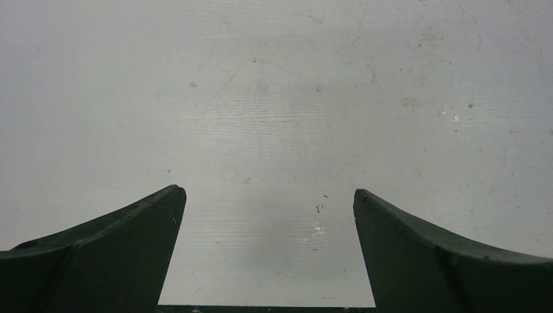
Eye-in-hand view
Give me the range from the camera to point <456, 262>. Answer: 6.2 centimetres
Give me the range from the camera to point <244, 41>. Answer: 32.0 centimetres
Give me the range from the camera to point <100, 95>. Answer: 32.1 centimetres
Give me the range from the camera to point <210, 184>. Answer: 31.8 centimetres
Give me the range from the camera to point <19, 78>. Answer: 32.2 centimetres
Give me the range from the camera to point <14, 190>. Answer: 32.1 centimetres
